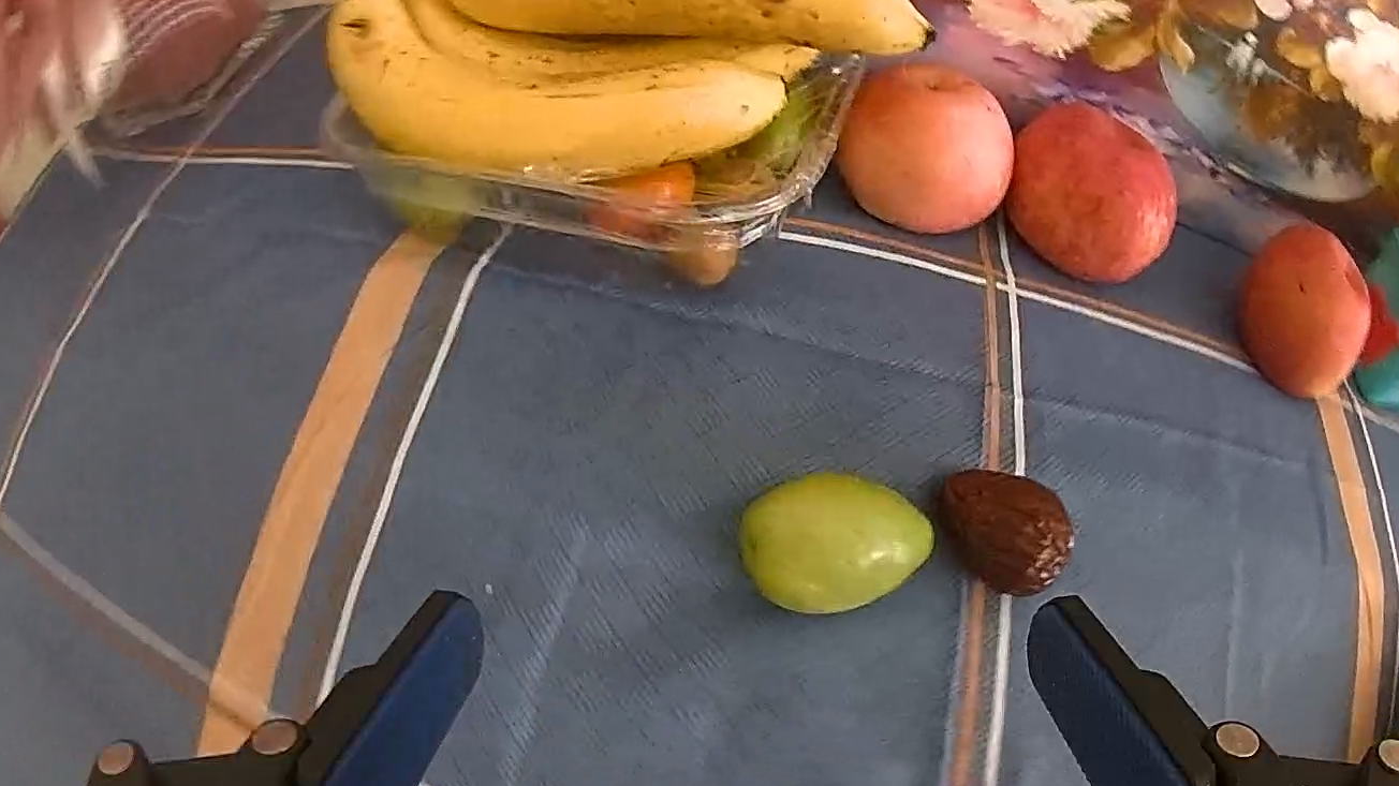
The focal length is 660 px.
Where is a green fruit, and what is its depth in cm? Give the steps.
Position in the image: (824, 546)
Endpoints: (754, 579), (909, 502)
Size in the image = √((909 - 754)² + (579 - 502)²) = 173 px
Actual size ≈ 4.7 cm
Distance from the camera = focal length × actual size / size in the image = 660 × 4.7 / 173 = 17.9 cm
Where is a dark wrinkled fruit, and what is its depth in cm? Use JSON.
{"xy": [1009, 527], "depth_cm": 17.8}
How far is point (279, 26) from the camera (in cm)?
31.4
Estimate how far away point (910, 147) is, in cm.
22.1
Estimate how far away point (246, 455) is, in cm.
18.3
